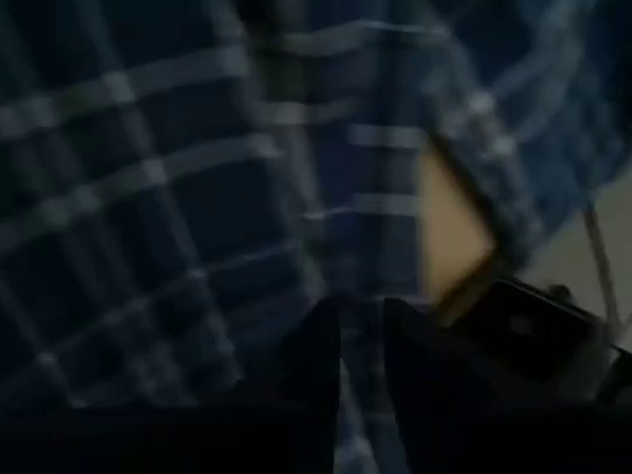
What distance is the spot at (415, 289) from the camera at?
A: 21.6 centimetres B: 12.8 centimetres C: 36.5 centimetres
B: 12.8 centimetres
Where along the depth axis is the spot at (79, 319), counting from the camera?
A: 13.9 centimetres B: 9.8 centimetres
B: 9.8 centimetres
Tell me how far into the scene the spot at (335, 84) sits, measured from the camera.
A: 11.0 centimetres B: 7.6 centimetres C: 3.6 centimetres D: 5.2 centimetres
A: 11.0 centimetres
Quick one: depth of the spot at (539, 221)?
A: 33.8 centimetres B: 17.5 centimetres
B: 17.5 centimetres
